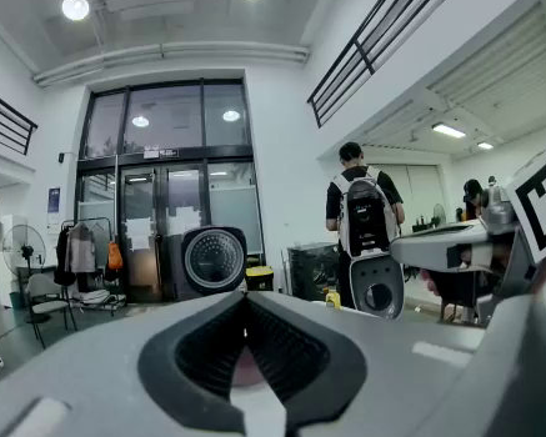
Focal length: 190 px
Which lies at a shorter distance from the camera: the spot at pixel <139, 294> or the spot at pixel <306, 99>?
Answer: the spot at pixel <139, 294>
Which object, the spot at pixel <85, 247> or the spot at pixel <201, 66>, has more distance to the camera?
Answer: the spot at pixel <201, 66>
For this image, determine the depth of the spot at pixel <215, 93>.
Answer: around 3.33 metres
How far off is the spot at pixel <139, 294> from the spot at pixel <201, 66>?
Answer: around 4.53 metres
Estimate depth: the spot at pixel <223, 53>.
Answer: around 2.88 metres
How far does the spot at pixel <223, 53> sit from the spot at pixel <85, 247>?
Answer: around 4.46 metres
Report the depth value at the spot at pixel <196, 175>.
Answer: around 3.10 metres
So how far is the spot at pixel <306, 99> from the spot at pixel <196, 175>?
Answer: around 2.77 metres
